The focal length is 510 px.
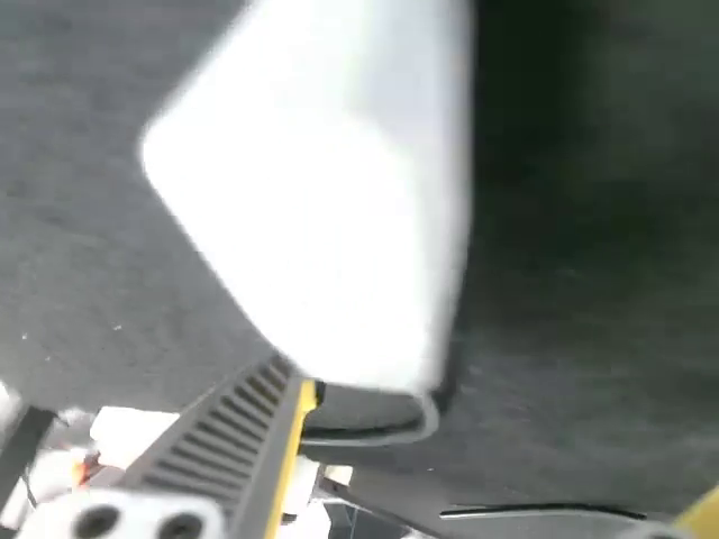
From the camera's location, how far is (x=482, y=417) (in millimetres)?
144

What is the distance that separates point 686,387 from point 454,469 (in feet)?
0.32

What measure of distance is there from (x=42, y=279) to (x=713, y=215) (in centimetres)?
14.9

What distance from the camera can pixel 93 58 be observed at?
0.246 feet

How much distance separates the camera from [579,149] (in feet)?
0.22

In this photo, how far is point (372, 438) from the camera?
0.17 meters

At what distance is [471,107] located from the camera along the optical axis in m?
0.07

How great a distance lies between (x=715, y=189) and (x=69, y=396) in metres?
0.24

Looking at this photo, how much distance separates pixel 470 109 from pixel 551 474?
0.14 m

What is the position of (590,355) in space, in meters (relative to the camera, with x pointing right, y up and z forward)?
(0.051, -0.019, 0.107)

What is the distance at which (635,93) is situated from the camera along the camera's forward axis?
0.06 m

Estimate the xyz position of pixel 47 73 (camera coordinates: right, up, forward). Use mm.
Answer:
(-47, 30, 79)

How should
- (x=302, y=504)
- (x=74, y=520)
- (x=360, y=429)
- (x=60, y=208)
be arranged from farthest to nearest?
1. (x=302, y=504)
2. (x=360, y=429)
3. (x=60, y=208)
4. (x=74, y=520)

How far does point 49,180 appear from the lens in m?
0.10

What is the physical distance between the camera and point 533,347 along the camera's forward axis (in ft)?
0.36

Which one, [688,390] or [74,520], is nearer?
[74,520]

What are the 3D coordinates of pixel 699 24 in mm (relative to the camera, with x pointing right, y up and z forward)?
(37, 25, 53)

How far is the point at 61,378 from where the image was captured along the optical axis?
0.20 m

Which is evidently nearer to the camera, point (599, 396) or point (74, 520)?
point (74, 520)

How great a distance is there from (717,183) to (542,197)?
0.02 meters

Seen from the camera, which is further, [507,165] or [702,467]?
[702,467]

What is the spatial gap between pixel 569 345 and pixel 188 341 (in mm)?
101

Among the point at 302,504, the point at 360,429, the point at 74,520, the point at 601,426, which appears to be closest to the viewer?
the point at 74,520
